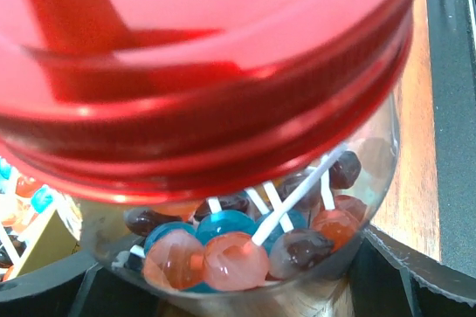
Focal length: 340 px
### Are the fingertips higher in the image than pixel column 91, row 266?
yes

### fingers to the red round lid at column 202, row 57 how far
112 mm

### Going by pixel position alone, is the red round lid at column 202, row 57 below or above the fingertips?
above

